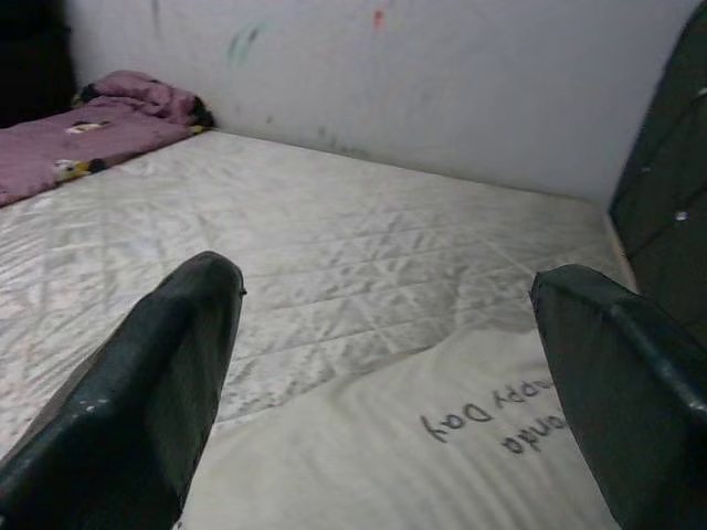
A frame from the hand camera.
Prompt: From point x=400, y=465, how far is point x=90, y=179?
(A) 1.84 m
(B) 1.07 m
Response: (B) 1.07 m

Prompt: What depth would a depth sensor at the camera report for point x=400, y=465?
(A) 1.48 m
(B) 0.70 m
(C) 0.33 m
Response: (C) 0.33 m

Prompt: What distance is point x=90, y=179 from the camera at?
(A) 0.59 m
(B) 2.01 m
(C) 1.09 m
Response: (C) 1.09 m

Prompt: which is deeper point x=665, y=316 or point x=367, y=286
(A) point x=367, y=286
(B) point x=665, y=316
Response: (A) point x=367, y=286

Prompt: Need depth of point x=219, y=453 from the camera.
(A) 0.05 m
(B) 0.36 m
(C) 0.10 m
(D) 0.19 m
Response: (B) 0.36 m

Prompt: Which sits further from the lens, point x=160, y=246 or point x=391, y=420?
(A) point x=391, y=420
(B) point x=160, y=246
Response: (B) point x=160, y=246

Prompt: What is the Euclidean distance between point x=665, y=316 and point x=219, y=453?
(A) 0.61 m
(B) 0.36 m
Response: (B) 0.36 m

